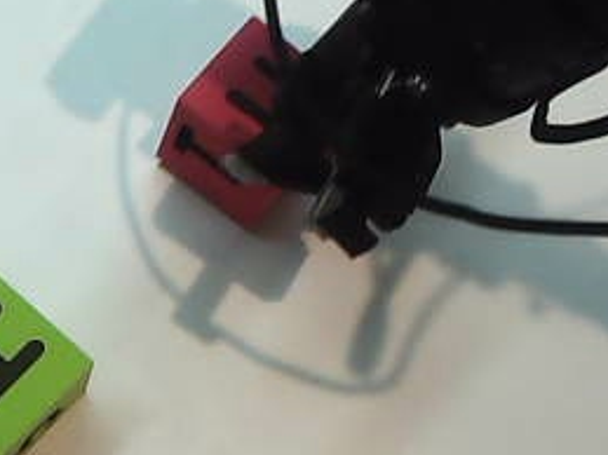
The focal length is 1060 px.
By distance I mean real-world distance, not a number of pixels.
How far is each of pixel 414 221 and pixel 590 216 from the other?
8.4 centimetres

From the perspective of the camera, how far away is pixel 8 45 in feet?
1.47

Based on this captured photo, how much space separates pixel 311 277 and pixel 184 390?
7.3 centimetres

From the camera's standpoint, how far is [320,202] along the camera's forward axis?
1.020ft

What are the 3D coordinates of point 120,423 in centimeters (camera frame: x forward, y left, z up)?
(40.4, 7.0, -7.5)

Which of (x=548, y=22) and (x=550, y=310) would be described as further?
(x=550, y=310)

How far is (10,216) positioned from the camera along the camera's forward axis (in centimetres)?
42.2

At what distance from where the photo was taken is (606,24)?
29.1cm

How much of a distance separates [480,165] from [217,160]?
0.13 m

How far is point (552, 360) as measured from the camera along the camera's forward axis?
0.46 metres

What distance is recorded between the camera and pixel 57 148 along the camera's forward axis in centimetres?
43.8

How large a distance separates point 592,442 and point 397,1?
22.3 centimetres

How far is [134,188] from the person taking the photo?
0.44 meters

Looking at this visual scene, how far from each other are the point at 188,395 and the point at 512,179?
180 millimetres

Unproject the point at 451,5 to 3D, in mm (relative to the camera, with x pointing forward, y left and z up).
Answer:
(314, -43, 65)

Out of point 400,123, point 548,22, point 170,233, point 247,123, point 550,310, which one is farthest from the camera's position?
point 550,310

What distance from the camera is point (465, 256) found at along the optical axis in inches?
18.37

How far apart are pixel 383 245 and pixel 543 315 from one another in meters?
0.08

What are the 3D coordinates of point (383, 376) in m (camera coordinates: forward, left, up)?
(0.437, -0.033, -0.061)

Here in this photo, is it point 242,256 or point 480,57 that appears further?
point 242,256

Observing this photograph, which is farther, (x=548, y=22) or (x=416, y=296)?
(x=416, y=296)

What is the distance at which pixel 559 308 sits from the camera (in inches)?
18.45

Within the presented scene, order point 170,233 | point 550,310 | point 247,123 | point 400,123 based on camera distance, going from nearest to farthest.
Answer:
point 400,123 < point 247,123 < point 170,233 < point 550,310
